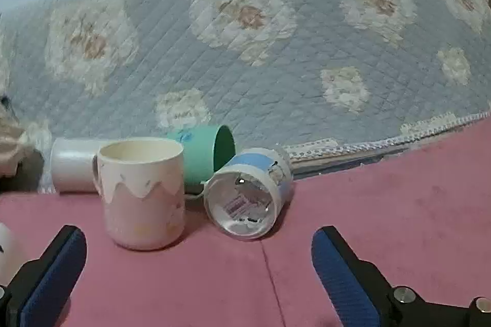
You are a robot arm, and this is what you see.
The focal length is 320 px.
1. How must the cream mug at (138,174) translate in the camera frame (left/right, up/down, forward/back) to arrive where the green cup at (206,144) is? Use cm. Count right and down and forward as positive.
(5.9, -2.4, 11.9)
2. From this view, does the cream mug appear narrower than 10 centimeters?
yes
